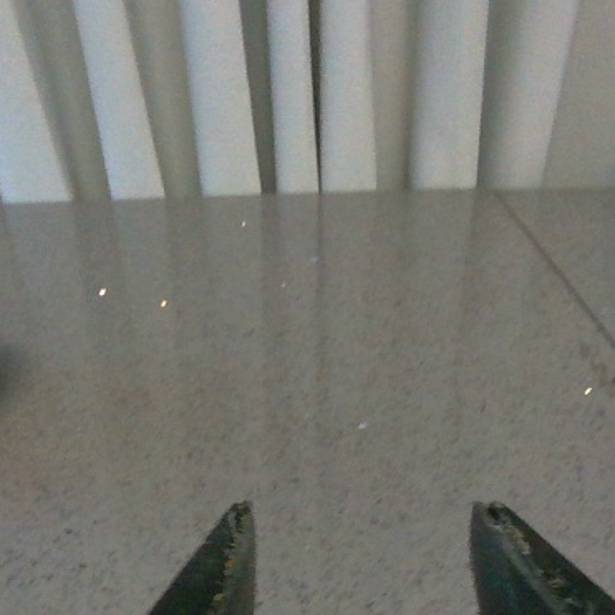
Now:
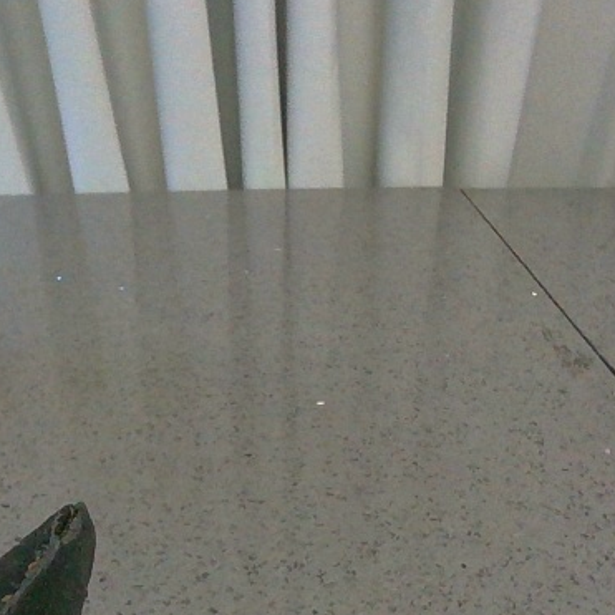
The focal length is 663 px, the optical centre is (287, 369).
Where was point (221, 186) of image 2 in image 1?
[255, 190]
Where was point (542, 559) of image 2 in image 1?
hidden
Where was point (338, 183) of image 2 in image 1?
[372, 186]
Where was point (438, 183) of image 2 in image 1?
[472, 184]
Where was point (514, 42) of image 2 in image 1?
[551, 41]
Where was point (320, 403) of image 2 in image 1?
[362, 426]
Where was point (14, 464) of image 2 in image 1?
[73, 489]
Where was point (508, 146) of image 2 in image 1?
[542, 145]
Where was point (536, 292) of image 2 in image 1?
[572, 305]
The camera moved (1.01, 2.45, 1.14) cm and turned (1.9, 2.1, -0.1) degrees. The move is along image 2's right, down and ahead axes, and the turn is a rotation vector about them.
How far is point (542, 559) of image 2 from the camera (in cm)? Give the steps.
Same point in image 1: hidden, so can't triangulate
Estimated depth ≈ 25.0 cm
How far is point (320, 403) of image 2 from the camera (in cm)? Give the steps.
Same point in image 1: (362, 426)
Lens distortion: small
With the camera's turn undone = (362, 426) rotated by (-1.9, -2.1, 0.1) degrees = (338, 448)
Parallax in y = 448 − 403 = 45 px
Pixels from centre = 448 − 369 = 79 px
Depth = (focal length × move down − pixels from centre × move ahead) ÷ parallax = (663 × 2.45 − 79 × 1.14) ÷ 45 = (1624.35 − 90.06) ÷ 45 = 1534.29 ÷ 45 = 34.1 cm
